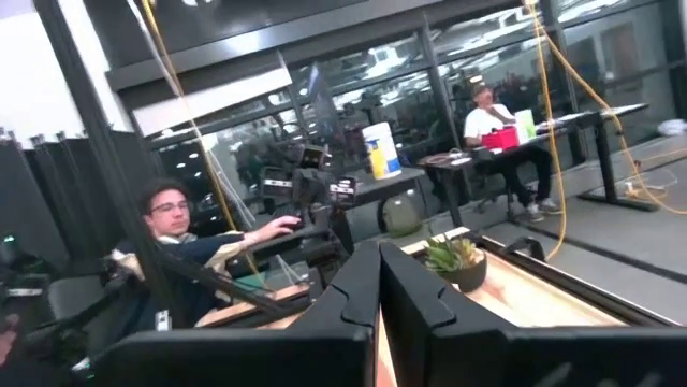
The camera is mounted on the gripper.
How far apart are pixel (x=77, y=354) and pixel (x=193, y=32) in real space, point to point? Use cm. approximately 303 cm
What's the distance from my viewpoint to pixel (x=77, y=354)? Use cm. approximately 78 cm
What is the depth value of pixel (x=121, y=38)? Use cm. approximately 298 cm
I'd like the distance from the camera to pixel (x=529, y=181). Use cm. approximately 338 cm
